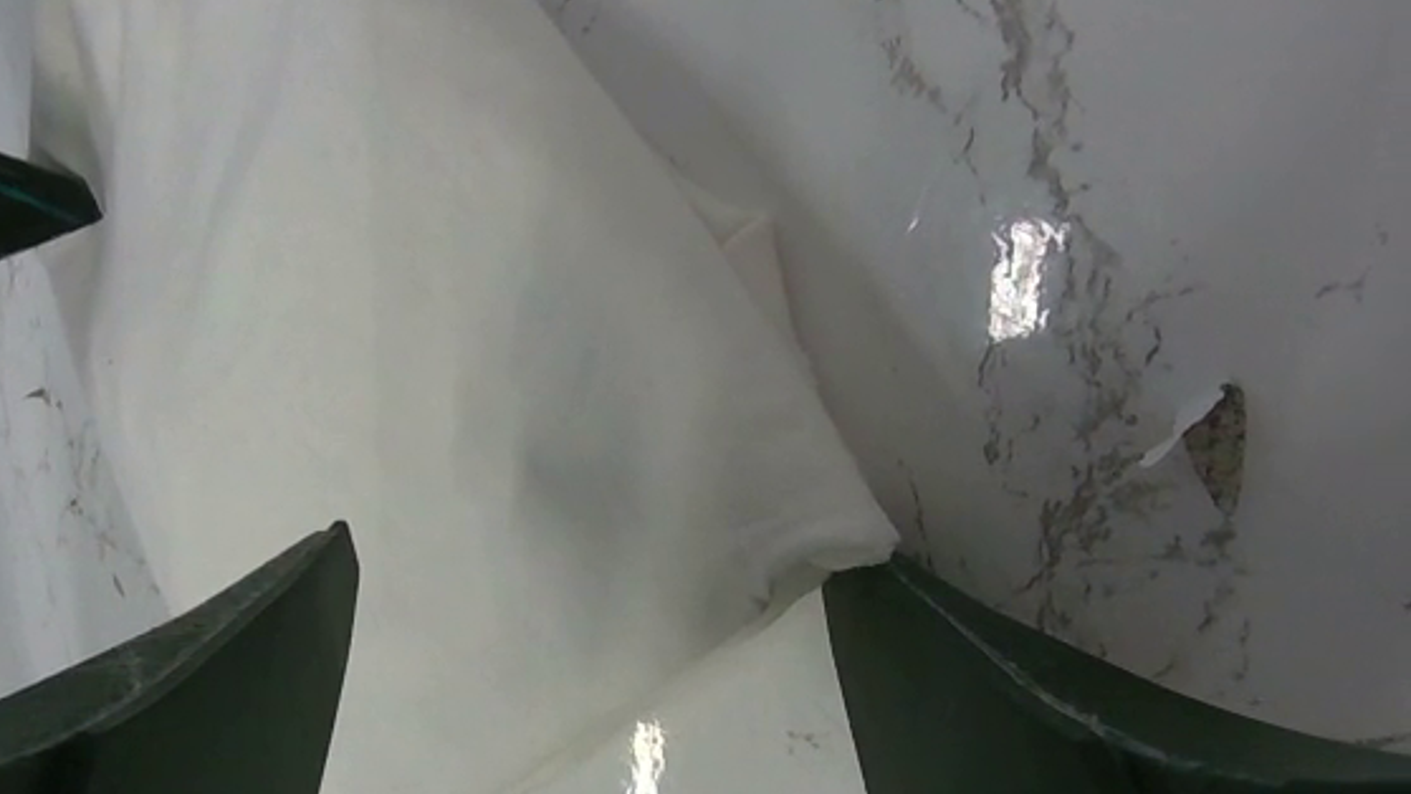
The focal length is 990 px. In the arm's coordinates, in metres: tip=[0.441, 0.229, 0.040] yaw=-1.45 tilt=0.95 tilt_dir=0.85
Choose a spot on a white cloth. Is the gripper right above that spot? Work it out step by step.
White cloth: pixel (261, 312)
Where the gripper would land: (707, 510)
Offset right in the image: about -0.102 m
Offset up in the image: about 0.030 m
Image right, in the arm's axes = (cos(yaw), sin(yaw)) = (cos(-1.45), sin(-1.45)) = (0.121, -0.993)
Image up, in the arm's axes = (-sin(yaw), cos(yaw)) = (0.993, 0.121)
Move = offset right * image right + offset up * image up = -0.102 * (0.121, -0.993) + 0.030 * (0.993, 0.121) = (0.017, 0.105) m
Goal = tip + move = (0.441, 0.229) + (0.017, 0.105) = (0.458, 0.334) m
Length of the move = sqrt(0.017^2 + 0.105^2) = 0.106 m
Lined up (within 0.02 m)? 0.106 >= 0.02, so no
